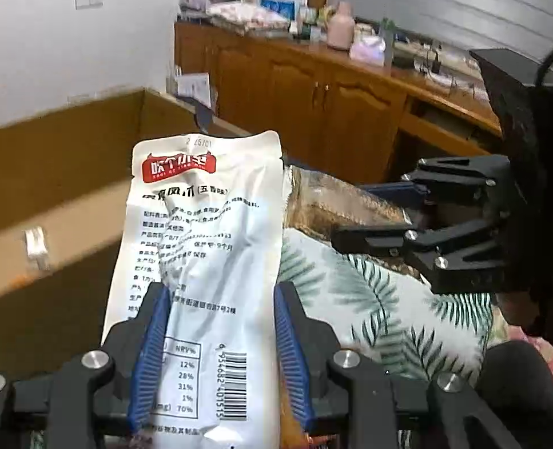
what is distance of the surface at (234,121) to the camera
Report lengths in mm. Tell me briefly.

The estimated depth of the surface at (234,121) from the camera is 1990 millimetres.

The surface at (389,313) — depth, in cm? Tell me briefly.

The surface at (389,313) has a depth from the camera of 34.5 centimetres.

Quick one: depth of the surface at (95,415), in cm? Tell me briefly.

In camera coordinates, the surface at (95,415) has a depth of 6.0 centimetres.

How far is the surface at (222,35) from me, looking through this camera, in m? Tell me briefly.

The z-distance from the camera to the surface at (222,35) is 1.748 metres.

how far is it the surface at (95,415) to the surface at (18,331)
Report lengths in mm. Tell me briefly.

As the crow flies, the surface at (95,415) to the surface at (18,331) is 149 millimetres.

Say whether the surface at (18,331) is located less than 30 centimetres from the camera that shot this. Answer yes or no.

Yes

